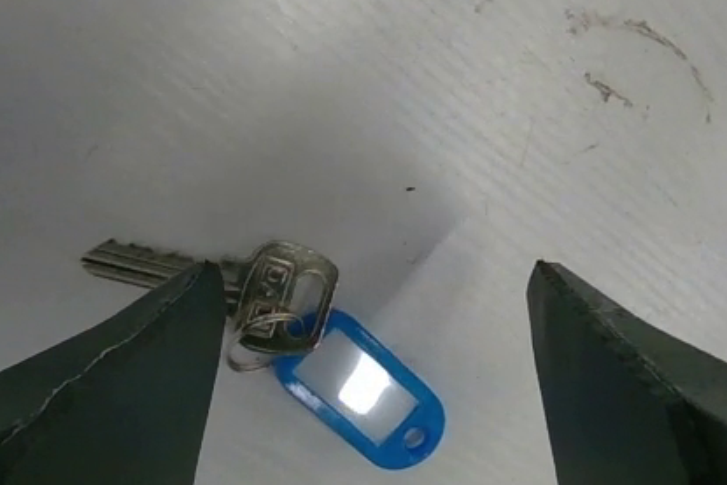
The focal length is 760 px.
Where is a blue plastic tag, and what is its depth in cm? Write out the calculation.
Position in the image: (354, 386)
Opposite edges: (333, 430), (397, 358)
Span in the image = √((397 − 333)² + (430 − 358)²) = 96 px
True span ≈ 2.3 cm
Depth = focal length × true span / span in the image = 760 × 2.3 / 96 = 18.2 cm
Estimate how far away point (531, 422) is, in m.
0.197
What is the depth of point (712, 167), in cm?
19.0
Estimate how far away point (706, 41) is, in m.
0.181
